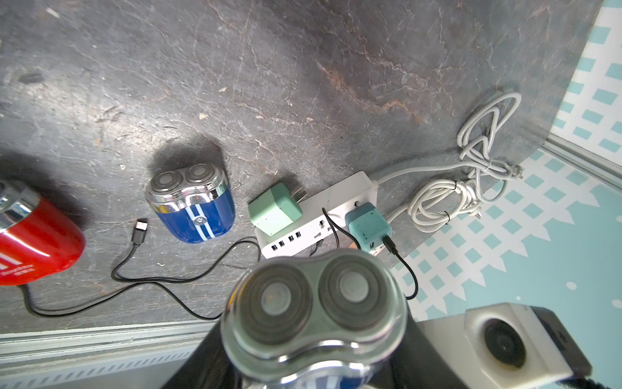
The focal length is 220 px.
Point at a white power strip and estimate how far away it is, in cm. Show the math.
Position in the image: (353, 191)
Edges: (261, 247), (376, 185)
Apparent size = √((376 − 261)² + (247 − 185)²) = 131 px
Physical size ≈ 15.4 cm
Distance = focal length × physical size ÷ apparent size = 220 × 15.4 ÷ 131 = 25.9 cm
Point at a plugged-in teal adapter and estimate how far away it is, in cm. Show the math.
Position in the image: (368, 226)
Edges: (354, 237), (383, 217)
Apparent size = √((383 − 354)² + (237 − 217)²) = 35 px
Physical size ≈ 4.1 cm
Distance = focal length × physical size ÷ apparent size = 220 × 4.1 ÷ 35 = 25.8 cm
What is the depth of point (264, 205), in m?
0.222
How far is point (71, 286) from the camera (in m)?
0.202
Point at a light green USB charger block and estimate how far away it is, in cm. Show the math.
Position in the image: (275, 211)
Edges: (253, 224), (292, 198)
Apparent size = √((292 − 253)² + (224 − 198)²) = 47 px
Physical size ≈ 4.7 cm
Distance = focal length × physical size ÷ apparent size = 220 × 4.7 ÷ 47 = 22.0 cm
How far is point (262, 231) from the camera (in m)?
0.251
